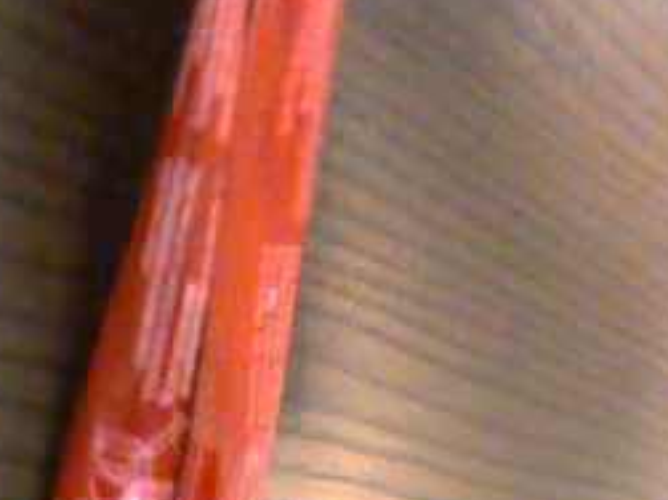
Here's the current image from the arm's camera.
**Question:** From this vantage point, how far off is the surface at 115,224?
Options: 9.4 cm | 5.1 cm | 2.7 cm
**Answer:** 9.4 cm

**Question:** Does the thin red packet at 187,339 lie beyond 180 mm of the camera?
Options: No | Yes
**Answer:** No

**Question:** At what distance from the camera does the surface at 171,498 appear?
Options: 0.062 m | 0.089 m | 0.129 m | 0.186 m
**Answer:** 0.089 m

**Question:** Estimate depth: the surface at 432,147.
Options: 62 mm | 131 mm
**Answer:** 131 mm

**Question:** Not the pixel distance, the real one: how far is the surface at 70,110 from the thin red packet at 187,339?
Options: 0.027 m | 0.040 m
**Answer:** 0.027 m

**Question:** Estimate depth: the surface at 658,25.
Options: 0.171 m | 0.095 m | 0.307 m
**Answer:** 0.171 m

